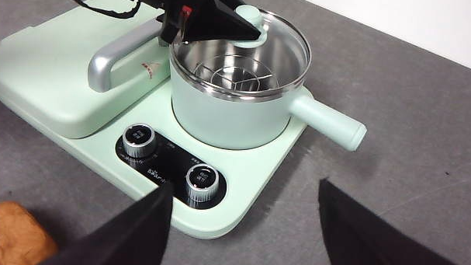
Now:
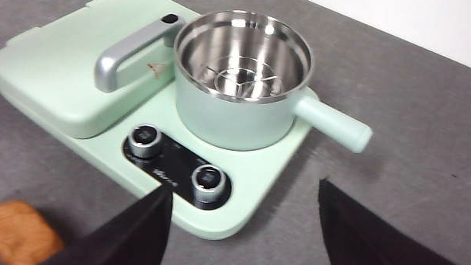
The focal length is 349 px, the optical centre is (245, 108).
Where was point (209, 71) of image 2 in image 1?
[204, 70]
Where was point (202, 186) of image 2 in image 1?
[196, 186]
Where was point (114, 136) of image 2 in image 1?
[108, 136]
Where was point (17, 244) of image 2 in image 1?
[8, 245]
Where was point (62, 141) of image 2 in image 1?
[55, 140]
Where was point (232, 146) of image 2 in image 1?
[226, 145]
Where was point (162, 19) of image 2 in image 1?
[157, 18]
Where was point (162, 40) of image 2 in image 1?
[156, 39]
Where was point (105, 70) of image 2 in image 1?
[99, 70]
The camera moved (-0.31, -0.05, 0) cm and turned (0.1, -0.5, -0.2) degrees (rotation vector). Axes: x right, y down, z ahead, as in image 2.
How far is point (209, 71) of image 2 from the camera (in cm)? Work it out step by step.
Same point in image 1: (204, 70)
Lens distortion: small
With the camera's turn undone = (204, 70) rotated by (-0.1, 0.5, 0.2) degrees = (207, 71)
Disparity in x = 207 - 209 = -2 px, too small to triangulate
Depth by eye ≈ 44.2 cm
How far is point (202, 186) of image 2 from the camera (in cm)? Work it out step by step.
Same point in image 1: (196, 186)
Lens distortion: small
With the camera's turn undone = (196, 186) rotated by (-0.1, 0.5, 0.2) degrees = (199, 186)
Disparity in x = 199 - 202 = -3 px, too small to triangulate
Depth by eye ≈ 34.7 cm
